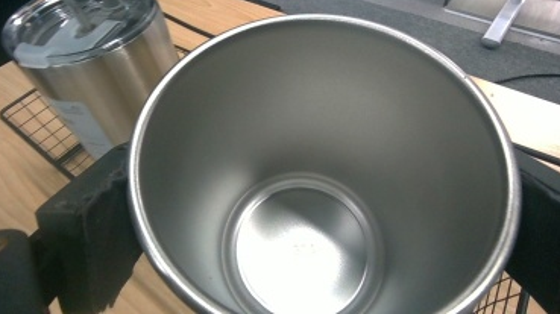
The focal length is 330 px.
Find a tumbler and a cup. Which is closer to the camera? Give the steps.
Tumbler: pixel (88, 49), depth ~ 17.1 cm
Cup: pixel (314, 178), depth ~ 12.0 cm
Depths: 12.0 < 17.1
Closer to the camera: cup
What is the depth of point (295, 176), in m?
0.120
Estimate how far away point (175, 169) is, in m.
0.084
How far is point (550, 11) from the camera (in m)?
1.598
